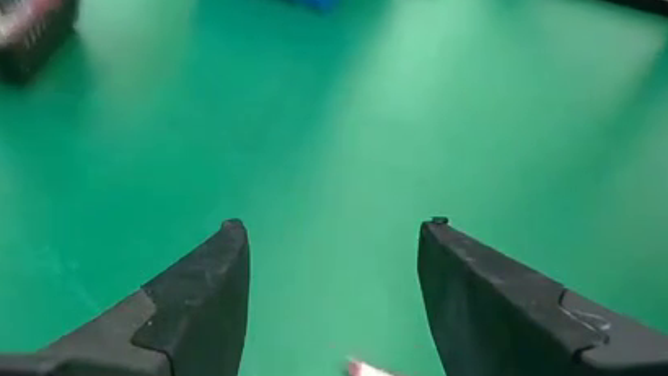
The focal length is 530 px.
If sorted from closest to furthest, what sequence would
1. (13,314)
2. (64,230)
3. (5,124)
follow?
1. (13,314)
2. (64,230)
3. (5,124)

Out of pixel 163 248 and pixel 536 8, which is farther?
pixel 536 8

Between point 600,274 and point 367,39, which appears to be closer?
point 600,274

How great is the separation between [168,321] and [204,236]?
0.255 meters

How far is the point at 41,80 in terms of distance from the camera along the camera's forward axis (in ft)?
1.174

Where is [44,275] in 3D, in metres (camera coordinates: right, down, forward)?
(-0.158, 0.048, 0.278)

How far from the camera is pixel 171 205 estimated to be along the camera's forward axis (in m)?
0.320

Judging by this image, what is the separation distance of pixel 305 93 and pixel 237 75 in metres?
0.055

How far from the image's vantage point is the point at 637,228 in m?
0.388

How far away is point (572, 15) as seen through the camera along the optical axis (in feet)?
1.803

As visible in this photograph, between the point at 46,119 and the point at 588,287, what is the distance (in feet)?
1.213

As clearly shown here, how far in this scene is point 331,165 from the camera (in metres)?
0.366

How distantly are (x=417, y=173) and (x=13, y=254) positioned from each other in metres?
0.259

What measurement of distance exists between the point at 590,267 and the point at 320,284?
179 millimetres

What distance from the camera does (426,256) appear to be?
0.344ft

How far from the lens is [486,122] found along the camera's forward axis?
0.423 meters

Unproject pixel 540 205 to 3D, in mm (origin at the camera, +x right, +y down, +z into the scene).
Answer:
(142, 12, 382)

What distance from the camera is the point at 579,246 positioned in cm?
36.7

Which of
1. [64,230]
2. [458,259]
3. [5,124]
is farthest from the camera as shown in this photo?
[5,124]

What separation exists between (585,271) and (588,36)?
28.2 cm

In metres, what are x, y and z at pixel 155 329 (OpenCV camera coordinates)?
(-0.022, 0.017, 0.063)

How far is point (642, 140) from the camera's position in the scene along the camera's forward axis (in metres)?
0.447

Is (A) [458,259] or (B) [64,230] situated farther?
(B) [64,230]
